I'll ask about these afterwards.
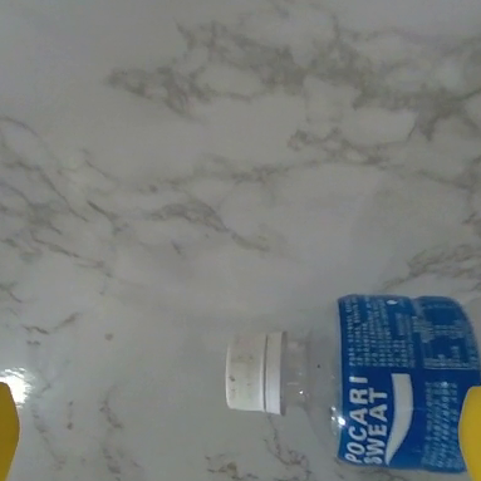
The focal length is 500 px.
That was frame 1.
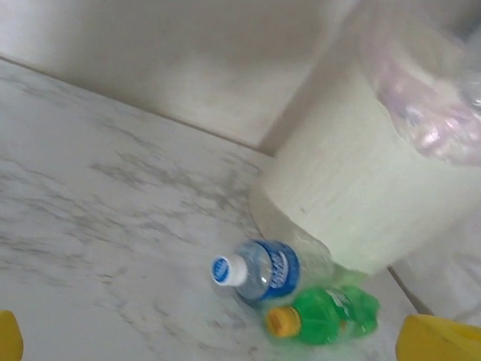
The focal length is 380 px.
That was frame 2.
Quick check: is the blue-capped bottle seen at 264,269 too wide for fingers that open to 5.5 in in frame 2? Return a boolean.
False
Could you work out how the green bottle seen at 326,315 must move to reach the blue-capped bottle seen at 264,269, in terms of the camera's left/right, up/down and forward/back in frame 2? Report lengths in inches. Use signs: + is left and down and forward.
[2.5, -1.9, -0.1]
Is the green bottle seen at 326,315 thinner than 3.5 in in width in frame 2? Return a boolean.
True
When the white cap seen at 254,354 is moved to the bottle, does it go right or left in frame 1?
right
